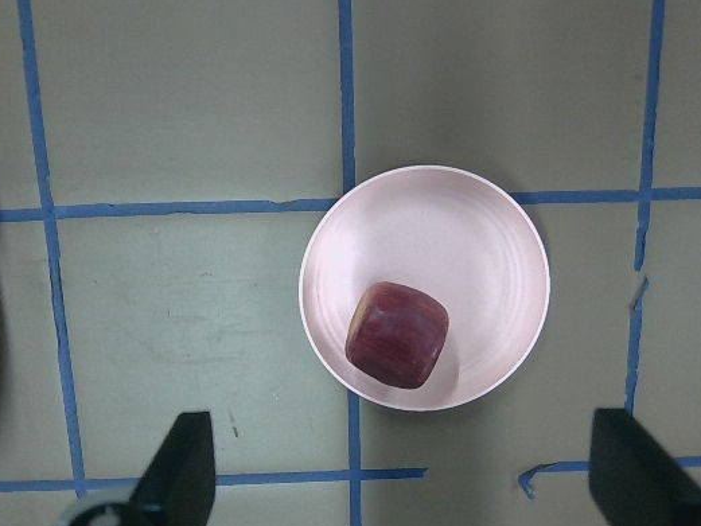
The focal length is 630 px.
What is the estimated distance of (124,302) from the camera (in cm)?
51.6

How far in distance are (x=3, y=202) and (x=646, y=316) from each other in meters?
0.532

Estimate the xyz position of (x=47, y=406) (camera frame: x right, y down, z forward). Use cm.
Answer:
(-25.5, 12.2, 53.1)

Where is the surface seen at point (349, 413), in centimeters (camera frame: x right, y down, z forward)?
(-0.1, 12.9, 53.8)

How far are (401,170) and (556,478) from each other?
1.012 ft

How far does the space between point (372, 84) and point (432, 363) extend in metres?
0.218

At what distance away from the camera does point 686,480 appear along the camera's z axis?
11.1 cm

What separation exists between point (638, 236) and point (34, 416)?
52.6 centimetres

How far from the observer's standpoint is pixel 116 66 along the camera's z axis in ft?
1.578

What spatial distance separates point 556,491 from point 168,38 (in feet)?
1.635

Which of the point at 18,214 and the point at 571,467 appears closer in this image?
the point at 18,214

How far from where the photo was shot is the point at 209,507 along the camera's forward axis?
0.461 feet

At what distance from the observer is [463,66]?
48.7 cm

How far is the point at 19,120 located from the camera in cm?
48.7

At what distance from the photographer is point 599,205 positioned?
509 millimetres

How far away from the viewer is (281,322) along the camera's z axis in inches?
20.55

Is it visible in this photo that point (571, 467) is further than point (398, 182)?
Yes

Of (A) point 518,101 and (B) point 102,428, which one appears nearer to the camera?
(A) point 518,101

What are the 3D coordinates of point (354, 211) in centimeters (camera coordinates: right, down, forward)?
(0.3, -4.0, 49.5)

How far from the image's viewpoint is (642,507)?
11.7 centimetres

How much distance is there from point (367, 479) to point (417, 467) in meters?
0.045
